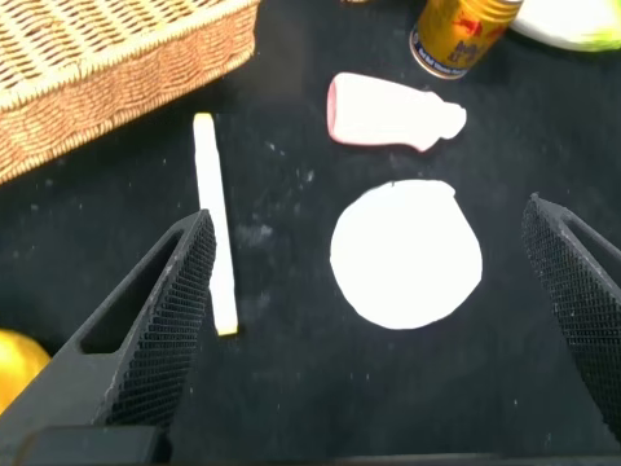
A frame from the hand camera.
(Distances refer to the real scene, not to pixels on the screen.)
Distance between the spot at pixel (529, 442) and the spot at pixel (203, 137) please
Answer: about 32.2 cm
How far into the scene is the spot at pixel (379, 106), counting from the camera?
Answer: about 31.8 cm
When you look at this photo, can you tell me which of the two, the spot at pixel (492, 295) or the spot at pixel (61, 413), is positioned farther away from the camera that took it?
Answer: the spot at pixel (492, 295)
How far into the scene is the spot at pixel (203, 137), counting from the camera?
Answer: about 29.3 cm
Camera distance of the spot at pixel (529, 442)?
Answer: about 29.7 cm
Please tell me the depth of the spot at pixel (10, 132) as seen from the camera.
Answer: about 23.5 cm
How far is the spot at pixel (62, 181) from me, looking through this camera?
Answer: about 27.4 cm
